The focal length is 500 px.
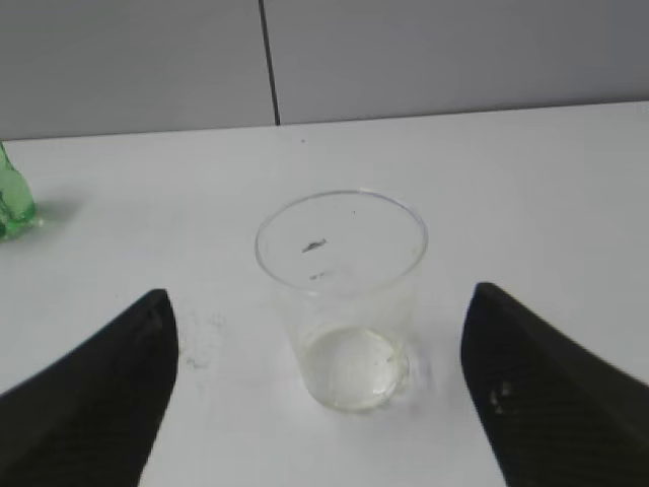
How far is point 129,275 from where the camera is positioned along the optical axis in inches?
13.44

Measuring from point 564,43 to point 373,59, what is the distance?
174 mm

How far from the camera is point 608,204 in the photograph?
1.187ft

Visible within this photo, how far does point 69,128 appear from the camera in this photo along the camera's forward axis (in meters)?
0.520

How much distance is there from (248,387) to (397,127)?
12.05 inches

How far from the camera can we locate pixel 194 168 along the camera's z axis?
0.452 meters

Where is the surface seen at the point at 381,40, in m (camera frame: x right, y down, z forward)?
(0.051, -0.171, 0.463)

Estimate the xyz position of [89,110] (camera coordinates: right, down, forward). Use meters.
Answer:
(-0.240, -0.117, 0.508)

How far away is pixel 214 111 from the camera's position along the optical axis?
504 millimetres

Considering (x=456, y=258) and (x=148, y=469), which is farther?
(x=456, y=258)

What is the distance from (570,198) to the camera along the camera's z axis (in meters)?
0.371

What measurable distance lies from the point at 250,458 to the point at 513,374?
171 mm

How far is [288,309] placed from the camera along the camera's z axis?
20.9cm

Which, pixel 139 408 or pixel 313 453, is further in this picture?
pixel 313 453

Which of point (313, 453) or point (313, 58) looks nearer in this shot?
point (313, 453)

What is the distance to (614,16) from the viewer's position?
0.446m

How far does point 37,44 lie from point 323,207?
386mm

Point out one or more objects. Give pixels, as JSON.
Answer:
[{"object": "transparent cup", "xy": [342, 294]}]
